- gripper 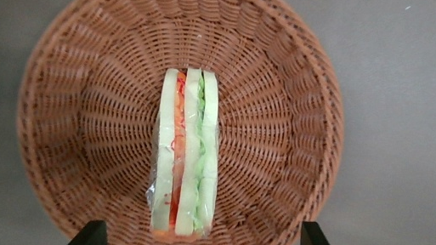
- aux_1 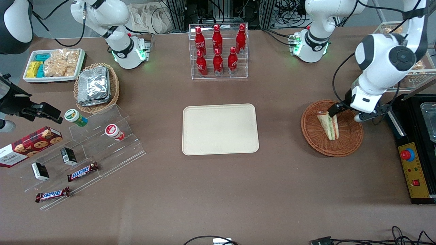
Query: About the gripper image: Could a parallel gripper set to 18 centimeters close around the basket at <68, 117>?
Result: no
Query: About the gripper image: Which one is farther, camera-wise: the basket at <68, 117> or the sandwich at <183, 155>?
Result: the basket
